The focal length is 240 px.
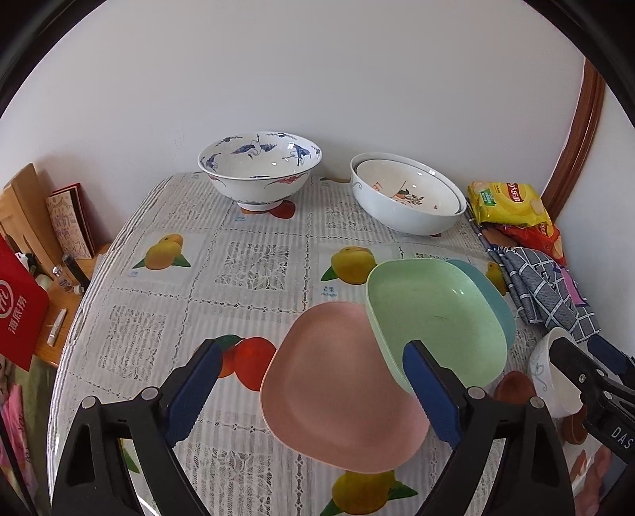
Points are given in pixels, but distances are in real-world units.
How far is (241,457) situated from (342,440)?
8.4 cm

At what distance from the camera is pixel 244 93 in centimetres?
32.1

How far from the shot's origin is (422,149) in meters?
0.41

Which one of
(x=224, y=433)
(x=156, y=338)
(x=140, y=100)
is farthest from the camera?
(x=140, y=100)

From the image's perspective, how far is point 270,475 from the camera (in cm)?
14.5

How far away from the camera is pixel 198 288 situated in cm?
25.1

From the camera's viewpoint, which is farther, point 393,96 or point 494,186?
point 494,186

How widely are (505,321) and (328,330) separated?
23.1 cm

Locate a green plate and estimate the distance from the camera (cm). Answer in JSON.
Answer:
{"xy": [433, 322], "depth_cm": 21.7}

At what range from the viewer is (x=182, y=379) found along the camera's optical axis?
0.07 m

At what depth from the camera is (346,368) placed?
0.21m

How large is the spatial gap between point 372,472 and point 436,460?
3.13 inches

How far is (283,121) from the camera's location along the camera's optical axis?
1.207ft

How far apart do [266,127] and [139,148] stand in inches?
11.05

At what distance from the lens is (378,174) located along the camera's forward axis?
15.74 inches

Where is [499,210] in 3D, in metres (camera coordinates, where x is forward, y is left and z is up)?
(0.348, -0.348, 0.123)

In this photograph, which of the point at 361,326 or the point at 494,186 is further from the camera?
the point at 494,186

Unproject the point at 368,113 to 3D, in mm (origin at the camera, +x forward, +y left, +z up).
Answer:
(359, -97, 292)

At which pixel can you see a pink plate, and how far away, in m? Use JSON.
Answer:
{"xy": [341, 397], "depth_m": 0.190}

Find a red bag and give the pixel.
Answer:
(20, 302)

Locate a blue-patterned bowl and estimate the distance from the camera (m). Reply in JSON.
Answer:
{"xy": [260, 169], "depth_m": 0.386}
